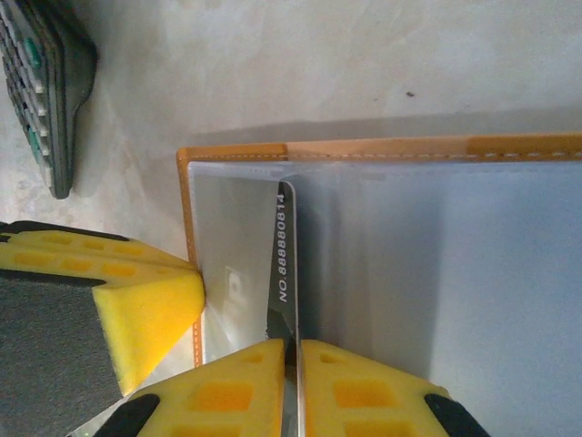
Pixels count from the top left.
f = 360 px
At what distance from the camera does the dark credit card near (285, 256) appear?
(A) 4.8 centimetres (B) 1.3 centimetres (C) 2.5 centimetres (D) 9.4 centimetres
(D)
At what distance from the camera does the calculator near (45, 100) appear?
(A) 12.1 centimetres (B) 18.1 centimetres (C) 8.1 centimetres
(B)
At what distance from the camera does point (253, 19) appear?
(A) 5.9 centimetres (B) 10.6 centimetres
(B)
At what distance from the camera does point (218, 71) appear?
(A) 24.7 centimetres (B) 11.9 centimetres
(B)
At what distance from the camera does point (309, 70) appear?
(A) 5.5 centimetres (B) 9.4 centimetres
(B)
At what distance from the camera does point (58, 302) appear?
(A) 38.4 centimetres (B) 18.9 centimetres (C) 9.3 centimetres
(C)
